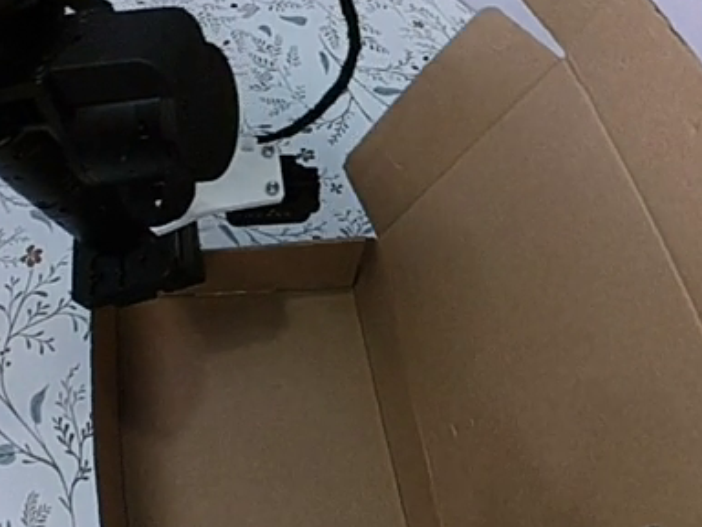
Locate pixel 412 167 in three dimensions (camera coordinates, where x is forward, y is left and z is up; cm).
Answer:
(38.3, -3.8, 6.0)

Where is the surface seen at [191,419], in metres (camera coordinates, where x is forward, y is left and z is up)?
(0.402, 0.108, -0.104)

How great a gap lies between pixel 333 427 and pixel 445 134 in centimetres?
20.5

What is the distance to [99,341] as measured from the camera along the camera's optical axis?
37.7 cm

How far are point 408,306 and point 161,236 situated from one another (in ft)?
0.521

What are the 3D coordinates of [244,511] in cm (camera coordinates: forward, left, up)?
(37.5, 7.1, -15.7)

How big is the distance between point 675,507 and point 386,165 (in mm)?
266

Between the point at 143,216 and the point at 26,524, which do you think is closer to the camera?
the point at 143,216

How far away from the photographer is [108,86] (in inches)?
8.39

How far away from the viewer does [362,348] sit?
1.467 ft

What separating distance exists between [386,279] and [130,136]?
0.744 feet

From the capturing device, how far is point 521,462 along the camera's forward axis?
0.298 metres

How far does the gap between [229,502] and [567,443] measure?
8.56 inches

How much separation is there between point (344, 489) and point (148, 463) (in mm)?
129

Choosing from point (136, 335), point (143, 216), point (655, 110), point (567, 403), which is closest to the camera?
point (655, 110)

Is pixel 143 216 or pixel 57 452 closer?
pixel 143 216

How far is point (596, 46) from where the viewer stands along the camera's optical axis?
0.276 m

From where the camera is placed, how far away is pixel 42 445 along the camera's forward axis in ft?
1.232

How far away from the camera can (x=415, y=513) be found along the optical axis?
0.375 m

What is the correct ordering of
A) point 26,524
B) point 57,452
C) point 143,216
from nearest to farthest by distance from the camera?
point 143,216 → point 26,524 → point 57,452

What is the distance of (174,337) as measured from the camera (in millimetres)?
428

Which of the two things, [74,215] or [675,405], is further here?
[74,215]

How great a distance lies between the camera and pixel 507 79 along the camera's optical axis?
326mm
